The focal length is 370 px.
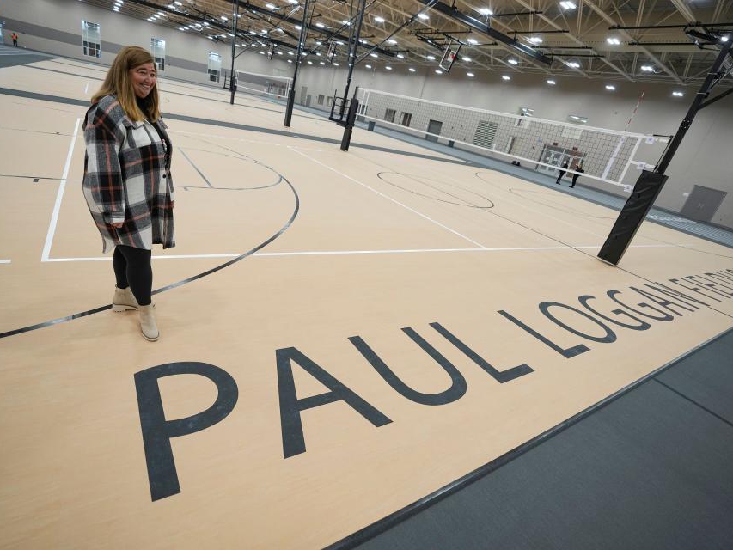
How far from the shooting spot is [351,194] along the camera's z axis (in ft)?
24.5

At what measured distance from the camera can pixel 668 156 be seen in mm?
5948

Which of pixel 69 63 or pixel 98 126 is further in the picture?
pixel 69 63

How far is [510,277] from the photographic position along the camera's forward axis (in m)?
5.00

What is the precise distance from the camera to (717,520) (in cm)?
212

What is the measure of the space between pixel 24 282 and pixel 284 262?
2132 mm

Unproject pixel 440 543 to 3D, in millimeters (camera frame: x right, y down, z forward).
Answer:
(319, 1173, 1636)

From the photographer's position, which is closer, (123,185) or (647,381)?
(123,185)

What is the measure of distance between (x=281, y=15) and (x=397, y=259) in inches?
1273

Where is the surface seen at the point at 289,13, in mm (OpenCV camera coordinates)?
(-6171, -20687, 29027)

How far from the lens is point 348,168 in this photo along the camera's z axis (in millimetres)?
10221

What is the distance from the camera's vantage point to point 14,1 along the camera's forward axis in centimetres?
3643

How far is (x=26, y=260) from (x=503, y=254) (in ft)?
18.9

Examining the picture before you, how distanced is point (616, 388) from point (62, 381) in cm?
387

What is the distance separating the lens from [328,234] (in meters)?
5.05

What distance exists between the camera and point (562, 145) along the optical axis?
24690 millimetres

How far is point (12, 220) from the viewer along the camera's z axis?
349 centimetres

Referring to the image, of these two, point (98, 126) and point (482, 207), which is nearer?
point (98, 126)

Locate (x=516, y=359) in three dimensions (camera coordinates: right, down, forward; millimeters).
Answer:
(1244, 705, 3152)

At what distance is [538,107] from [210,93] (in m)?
24.8

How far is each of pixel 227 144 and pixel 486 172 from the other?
12531mm

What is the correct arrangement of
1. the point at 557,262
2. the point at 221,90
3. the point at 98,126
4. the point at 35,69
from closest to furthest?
the point at 98,126 < the point at 557,262 < the point at 35,69 < the point at 221,90

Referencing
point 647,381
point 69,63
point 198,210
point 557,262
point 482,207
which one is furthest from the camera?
point 69,63
